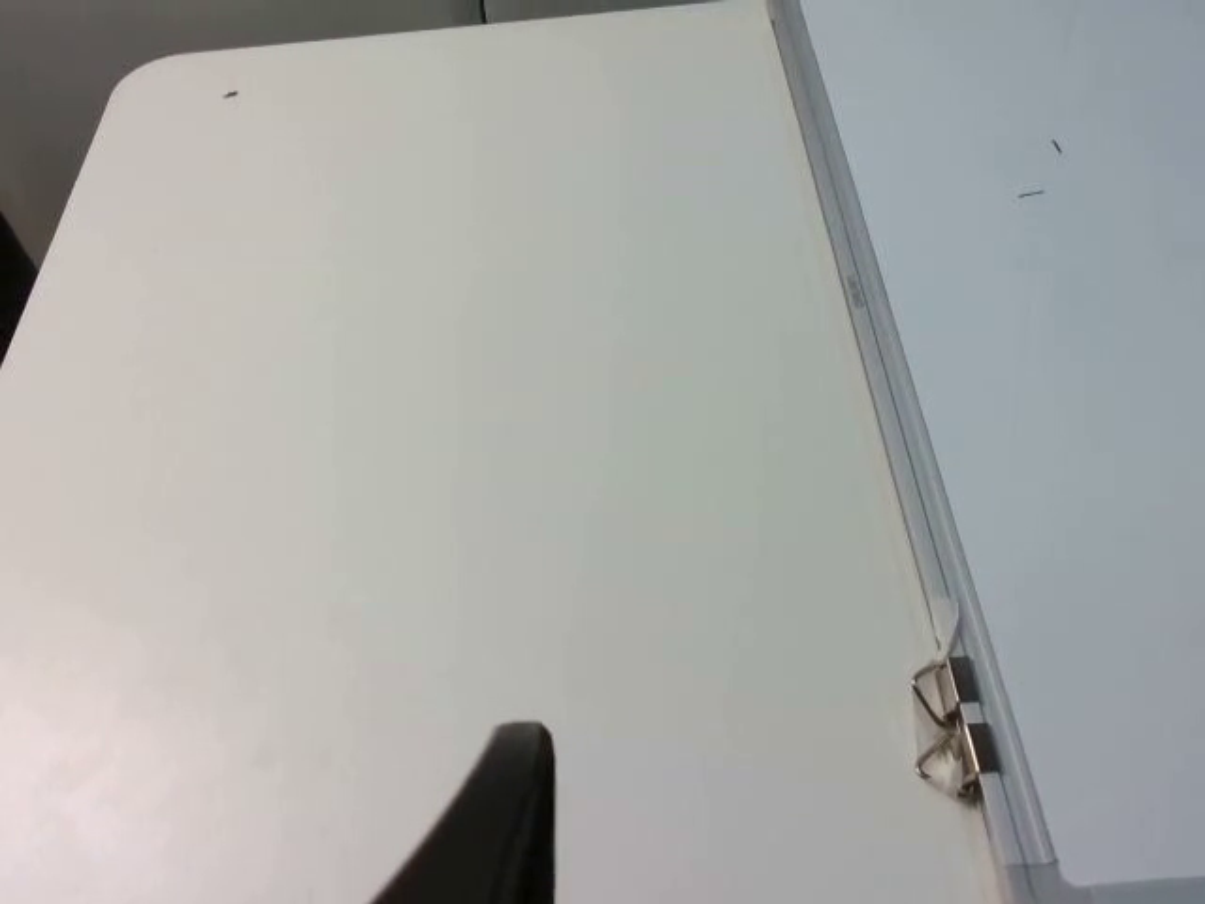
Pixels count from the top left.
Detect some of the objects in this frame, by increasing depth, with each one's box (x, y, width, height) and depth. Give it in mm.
whiteboard: [0, 4, 994, 900], 546 mm
whiteboard: [802, 0, 403, 885], 595 mm

